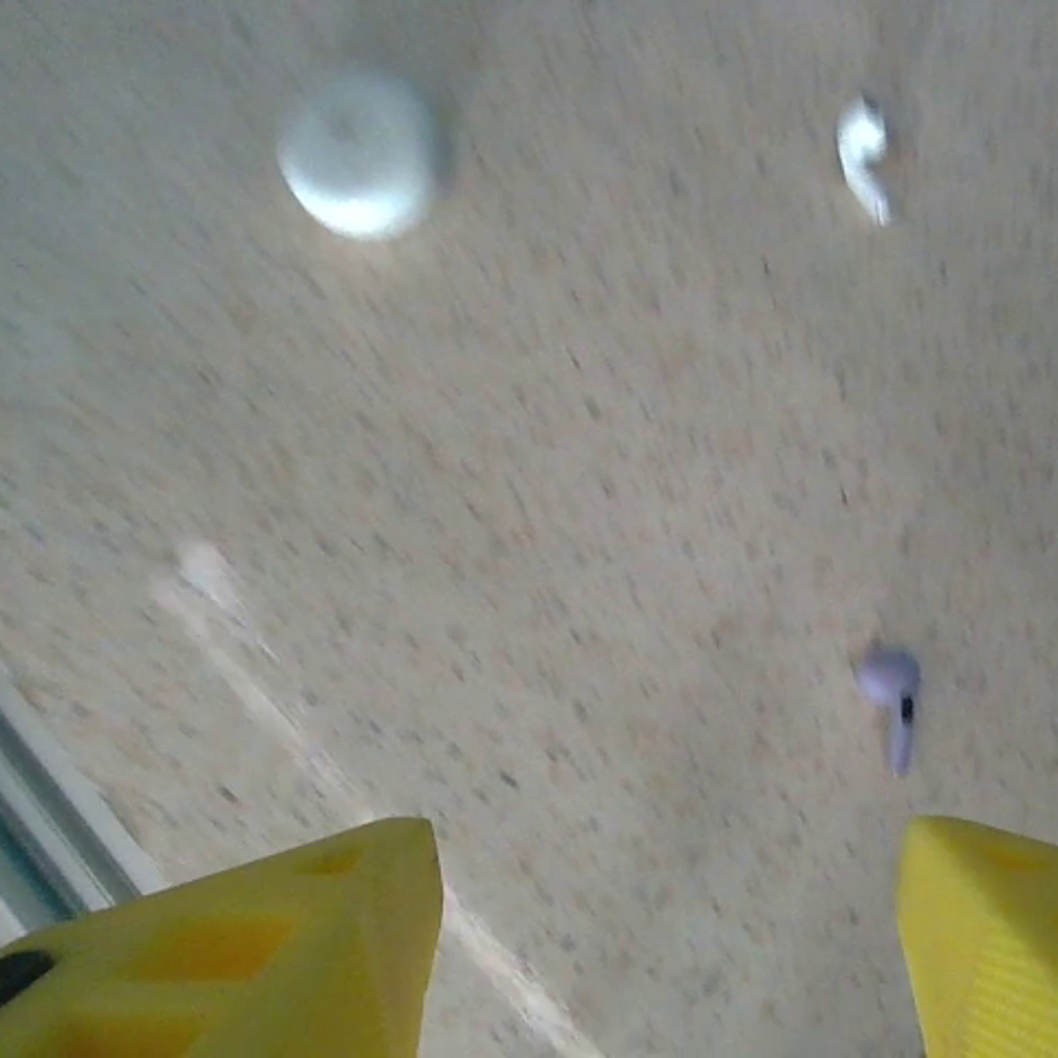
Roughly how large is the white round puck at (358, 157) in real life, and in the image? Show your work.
Physical size ≈ 5.0 cm
Endpoints: (358, 69), (358, 236)
Size in the image = 236 − 69 = 167 px
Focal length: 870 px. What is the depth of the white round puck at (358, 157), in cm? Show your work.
Distance = focal length × physical size ÷ size in the image = 870 × 5.0 ÷ 167 = 26.0 cm
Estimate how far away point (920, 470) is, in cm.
24.8
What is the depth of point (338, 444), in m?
0.264
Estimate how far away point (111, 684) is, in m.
0.262
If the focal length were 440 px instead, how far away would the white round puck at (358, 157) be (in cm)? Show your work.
Distance = focal length × physical size ÷ size in the image = 440 × 5.0 ÷ 167 = 13.2 cm
